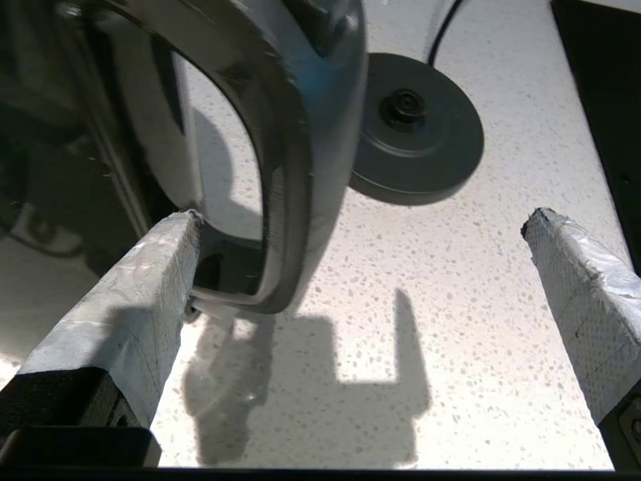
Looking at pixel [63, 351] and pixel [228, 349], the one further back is pixel [228, 349].
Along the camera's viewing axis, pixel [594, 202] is 0.354m out.
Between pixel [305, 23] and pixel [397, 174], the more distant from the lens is pixel [397, 174].
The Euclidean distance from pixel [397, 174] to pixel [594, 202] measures 0.179m.
